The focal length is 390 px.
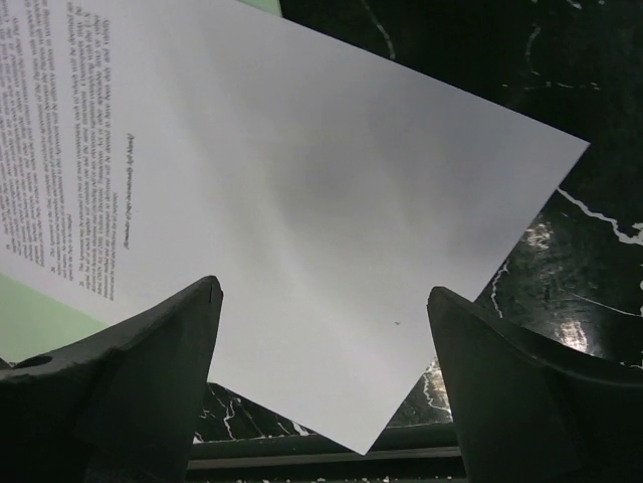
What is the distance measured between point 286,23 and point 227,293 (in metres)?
0.134

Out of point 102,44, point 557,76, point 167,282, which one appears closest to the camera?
point 557,76

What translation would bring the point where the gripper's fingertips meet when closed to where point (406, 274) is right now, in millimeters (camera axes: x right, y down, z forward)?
(38, -7, 26)

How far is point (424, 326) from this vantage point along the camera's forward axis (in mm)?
185

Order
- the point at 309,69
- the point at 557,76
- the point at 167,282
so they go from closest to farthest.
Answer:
1. the point at 557,76
2. the point at 309,69
3. the point at 167,282

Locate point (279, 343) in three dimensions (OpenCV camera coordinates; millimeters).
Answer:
(-26, 54, 220)

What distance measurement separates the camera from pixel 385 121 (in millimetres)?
147

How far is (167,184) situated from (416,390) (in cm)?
16.5

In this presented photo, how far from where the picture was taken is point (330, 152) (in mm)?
159

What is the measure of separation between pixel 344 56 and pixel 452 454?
212 millimetres

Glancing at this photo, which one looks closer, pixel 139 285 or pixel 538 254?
pixel 538 254

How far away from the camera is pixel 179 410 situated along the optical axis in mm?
108

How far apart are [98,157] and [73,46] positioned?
0.164 feet

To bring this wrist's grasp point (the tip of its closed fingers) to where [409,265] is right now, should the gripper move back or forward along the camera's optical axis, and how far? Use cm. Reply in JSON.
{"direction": "forward", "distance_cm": 2.3}

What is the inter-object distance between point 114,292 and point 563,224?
24.2cm

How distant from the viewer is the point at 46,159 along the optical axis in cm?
20.7

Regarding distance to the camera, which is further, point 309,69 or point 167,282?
point 167,282

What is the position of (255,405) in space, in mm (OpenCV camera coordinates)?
(-45, 103, 254)

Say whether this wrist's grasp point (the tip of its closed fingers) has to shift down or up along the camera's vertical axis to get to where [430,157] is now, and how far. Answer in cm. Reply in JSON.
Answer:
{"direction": "up", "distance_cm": 5.3}

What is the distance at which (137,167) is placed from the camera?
192 mm

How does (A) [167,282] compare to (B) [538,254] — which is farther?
(A) [167,282]

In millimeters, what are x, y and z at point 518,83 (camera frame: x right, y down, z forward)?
(64, -54, 129)

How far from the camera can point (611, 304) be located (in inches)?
6.05

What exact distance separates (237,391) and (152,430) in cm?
16.8

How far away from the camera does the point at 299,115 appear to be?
15.6 cm

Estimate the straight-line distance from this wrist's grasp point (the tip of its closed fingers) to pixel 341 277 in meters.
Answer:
0.038

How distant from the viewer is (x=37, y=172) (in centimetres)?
21.3
